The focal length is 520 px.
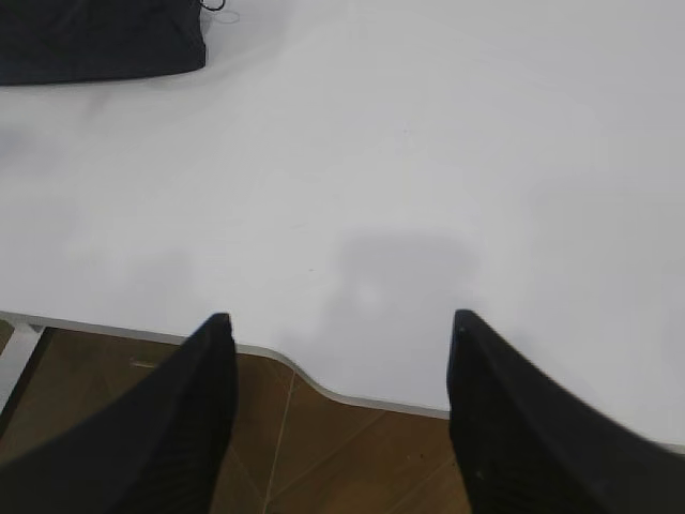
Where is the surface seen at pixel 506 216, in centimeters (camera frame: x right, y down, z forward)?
(13.4, -1.7, 43.6)

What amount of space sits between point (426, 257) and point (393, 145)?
0.403 feet

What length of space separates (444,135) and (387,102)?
6.7 cm

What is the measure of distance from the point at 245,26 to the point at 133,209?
0.261m

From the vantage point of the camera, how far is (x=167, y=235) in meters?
0.421

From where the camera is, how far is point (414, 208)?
44.0 cm

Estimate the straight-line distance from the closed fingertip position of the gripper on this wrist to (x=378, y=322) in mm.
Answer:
263

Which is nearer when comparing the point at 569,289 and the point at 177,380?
the point at 177,380

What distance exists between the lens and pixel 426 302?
1.279 feet

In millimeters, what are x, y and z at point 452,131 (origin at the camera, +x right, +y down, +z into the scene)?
(100, -100, 492)

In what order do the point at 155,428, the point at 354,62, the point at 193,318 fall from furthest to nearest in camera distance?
the point at 354,62
the point at 193,318
the point at 155,428

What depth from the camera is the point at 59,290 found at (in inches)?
15.43

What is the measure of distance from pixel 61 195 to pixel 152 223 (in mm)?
86

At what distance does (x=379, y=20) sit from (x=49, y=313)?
0.439 metres

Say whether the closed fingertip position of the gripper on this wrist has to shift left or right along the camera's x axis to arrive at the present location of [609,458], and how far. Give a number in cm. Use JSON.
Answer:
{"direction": "right", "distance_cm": 3.4}

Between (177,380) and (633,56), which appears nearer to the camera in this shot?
(177,380)

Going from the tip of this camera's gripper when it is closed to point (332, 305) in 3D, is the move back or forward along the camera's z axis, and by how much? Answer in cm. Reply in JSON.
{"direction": "forward", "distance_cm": 26.7}

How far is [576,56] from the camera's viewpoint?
0.556 metres

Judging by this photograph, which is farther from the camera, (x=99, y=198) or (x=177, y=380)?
(x=99, y=198)

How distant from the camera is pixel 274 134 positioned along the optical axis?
48.6cm

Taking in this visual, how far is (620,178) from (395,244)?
212 mm

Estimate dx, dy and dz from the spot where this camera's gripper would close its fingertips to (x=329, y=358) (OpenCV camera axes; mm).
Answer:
(-10, 58, 244)

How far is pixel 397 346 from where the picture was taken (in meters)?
0.370

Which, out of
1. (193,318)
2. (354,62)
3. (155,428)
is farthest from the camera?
(354,62)

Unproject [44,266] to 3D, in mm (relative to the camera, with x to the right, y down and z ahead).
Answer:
(-229, 22, 404)

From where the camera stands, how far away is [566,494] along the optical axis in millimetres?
63

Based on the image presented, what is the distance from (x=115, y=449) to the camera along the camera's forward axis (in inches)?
2.76
